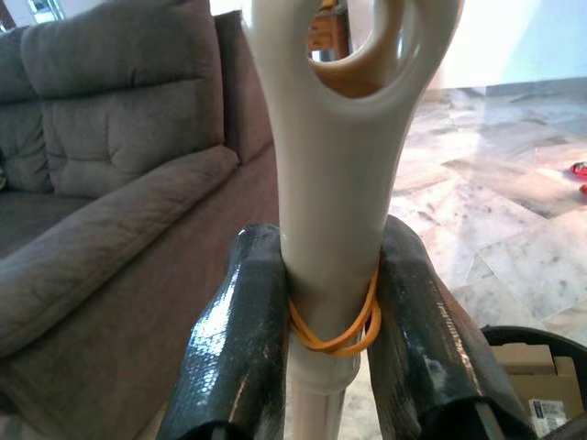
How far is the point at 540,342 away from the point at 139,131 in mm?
957

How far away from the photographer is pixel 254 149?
40.91 inches

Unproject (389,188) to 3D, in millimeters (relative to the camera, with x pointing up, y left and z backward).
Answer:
(6, -17, -67)

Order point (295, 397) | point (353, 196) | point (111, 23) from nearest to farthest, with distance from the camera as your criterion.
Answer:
point (353, 196) → point (295, 397) → point (111, 23)

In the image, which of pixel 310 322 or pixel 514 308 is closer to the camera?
pixel 310 322

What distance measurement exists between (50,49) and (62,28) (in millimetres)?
78

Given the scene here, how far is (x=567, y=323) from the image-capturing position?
927 millimetres

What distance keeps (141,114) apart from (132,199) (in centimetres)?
24.2

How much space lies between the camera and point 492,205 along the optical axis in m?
1.388

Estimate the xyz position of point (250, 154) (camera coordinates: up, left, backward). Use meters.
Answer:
(0.184, 0.124, -1.028)

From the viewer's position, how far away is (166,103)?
906 millimetres

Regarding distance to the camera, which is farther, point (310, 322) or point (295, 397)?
point (295, 397)

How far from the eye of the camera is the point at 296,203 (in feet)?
0.218

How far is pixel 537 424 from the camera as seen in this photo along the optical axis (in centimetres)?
59.4

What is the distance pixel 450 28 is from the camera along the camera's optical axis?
0.070 metres

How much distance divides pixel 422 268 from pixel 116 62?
1.064 m

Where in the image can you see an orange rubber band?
(337,346)

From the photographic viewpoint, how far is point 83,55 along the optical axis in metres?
0.977
